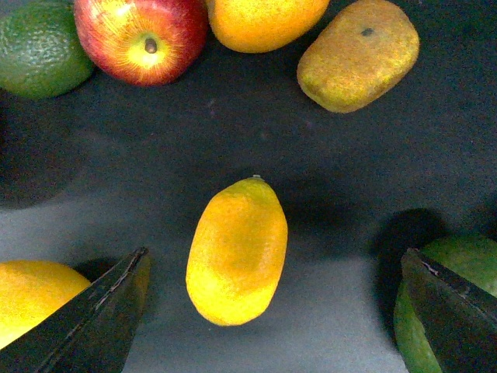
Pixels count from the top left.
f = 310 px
dark green fruit (x, y)	x=43, y=47
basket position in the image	No basket visible.
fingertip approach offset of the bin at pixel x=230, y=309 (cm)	Not in view.
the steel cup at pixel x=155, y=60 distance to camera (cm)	Steel cup not found.
lemon position in the image	x=238, y=249
the red apple distance along gripper axis (cm)	12.2
gap fingertips the yellow-brown fruit at pixel x=356, y=54 (cm)	13.5
